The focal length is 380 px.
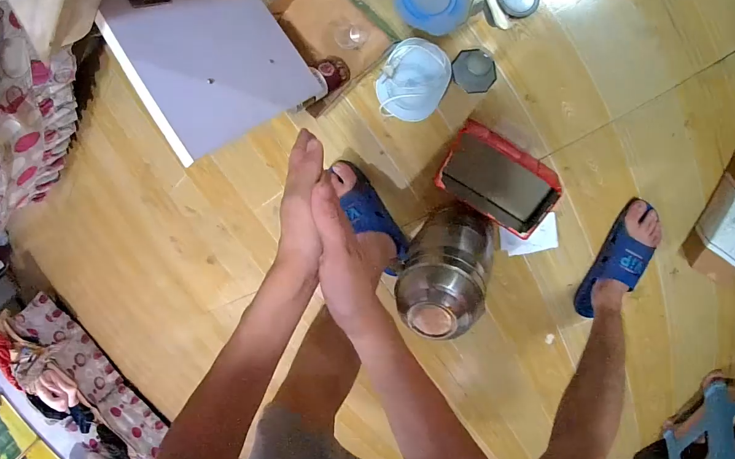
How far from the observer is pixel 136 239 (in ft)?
4.547

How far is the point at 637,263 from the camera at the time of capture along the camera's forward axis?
1.859ft

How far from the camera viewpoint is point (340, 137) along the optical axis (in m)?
0.735

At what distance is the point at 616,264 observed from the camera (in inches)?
23.39

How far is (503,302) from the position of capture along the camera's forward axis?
80.6 centimetres

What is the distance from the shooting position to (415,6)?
1.110 ft

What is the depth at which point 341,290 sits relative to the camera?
0.291 meters

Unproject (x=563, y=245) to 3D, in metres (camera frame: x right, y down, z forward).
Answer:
(0.393, 0.034, 0.681)

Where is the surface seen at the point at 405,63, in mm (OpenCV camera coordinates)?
(68, -275, 585)

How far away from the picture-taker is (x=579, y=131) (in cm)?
54.9

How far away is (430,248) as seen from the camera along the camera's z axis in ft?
2.047
